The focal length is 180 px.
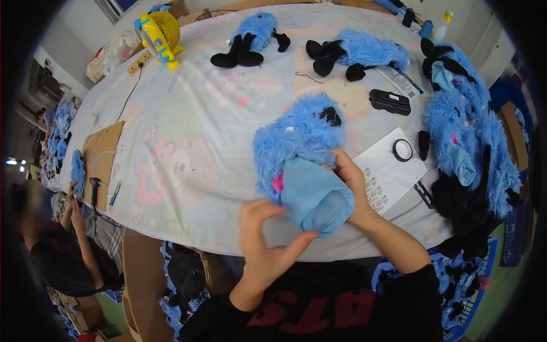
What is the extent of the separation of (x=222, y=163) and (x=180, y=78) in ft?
1.24

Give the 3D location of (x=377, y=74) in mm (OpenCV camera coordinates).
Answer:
(269, -247, 352)

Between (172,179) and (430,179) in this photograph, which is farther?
(172,179)

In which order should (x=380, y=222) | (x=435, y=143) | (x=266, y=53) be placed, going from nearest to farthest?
(x=380, y=222) → (x=435, y=143) → (x=266, y=53)

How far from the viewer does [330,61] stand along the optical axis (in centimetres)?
34.5

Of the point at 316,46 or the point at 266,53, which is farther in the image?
the point at 266,53

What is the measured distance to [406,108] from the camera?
0.30 metres

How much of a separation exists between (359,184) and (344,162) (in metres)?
0.04

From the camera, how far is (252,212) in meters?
0.18

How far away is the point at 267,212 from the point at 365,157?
0.24 meters

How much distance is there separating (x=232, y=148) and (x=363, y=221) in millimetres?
287

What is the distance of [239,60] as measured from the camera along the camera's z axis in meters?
0.42

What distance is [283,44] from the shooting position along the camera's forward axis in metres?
0.41

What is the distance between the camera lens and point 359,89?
0.35m

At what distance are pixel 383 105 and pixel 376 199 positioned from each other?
0.21m

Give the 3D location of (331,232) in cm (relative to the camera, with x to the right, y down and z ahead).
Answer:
(7.4, 8.3, 21.0)

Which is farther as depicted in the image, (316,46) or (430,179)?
(316,46)

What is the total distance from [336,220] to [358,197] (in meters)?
0.04

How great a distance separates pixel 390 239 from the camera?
212mm

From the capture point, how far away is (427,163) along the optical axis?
0.920 ft

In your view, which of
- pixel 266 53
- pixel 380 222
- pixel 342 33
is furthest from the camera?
pixel 266 53

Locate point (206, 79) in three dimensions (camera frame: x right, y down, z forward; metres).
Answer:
(-0.203, -0.266, 0.441)

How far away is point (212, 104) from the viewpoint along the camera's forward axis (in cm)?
40.7
